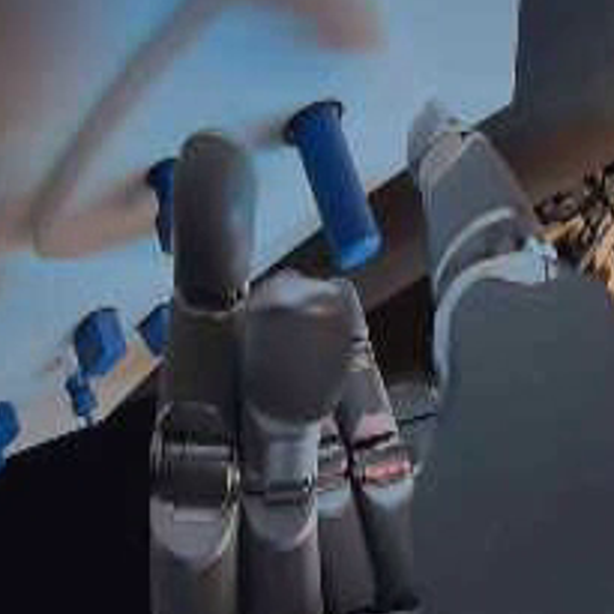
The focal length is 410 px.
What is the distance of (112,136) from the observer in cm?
10.3

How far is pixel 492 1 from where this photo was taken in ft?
0.394

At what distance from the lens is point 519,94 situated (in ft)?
0.640

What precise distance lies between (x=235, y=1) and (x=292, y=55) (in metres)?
0.027

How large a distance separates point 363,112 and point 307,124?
3.5 cm

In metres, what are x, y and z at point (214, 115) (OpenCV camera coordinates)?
(-0.029, -0.044, 0.117)

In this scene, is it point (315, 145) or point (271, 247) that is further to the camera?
point (271, 247)

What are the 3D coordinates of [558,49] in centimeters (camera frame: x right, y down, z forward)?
(11.5, -11.0, 16.3)

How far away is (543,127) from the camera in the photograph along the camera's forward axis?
25.7cm

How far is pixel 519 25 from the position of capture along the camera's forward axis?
0.137 metres

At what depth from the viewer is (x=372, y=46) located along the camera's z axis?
0.404 ft

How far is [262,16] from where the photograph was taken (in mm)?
95

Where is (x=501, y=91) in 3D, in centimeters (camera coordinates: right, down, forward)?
(9.4, -9.4, 18.5)

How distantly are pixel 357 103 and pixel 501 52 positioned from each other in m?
0.069

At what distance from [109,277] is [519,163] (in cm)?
31.5

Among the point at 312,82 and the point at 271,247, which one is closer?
the point at 312,82

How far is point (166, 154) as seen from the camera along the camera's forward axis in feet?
0.394

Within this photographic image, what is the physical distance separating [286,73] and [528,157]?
0.912 feet

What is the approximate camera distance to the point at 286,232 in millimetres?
222

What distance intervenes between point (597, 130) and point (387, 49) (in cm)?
32.2
